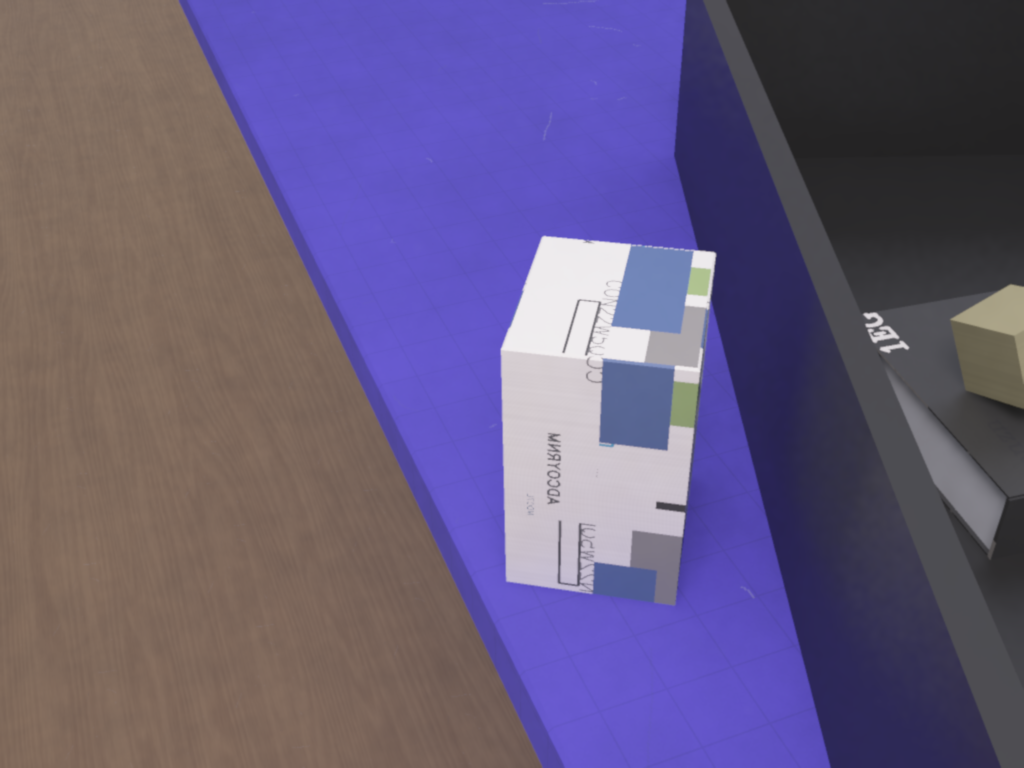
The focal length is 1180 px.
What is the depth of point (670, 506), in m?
0.416
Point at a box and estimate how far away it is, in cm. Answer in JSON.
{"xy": [603, 416], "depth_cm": 39.8}
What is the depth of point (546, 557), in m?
0.444
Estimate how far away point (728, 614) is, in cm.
44.3
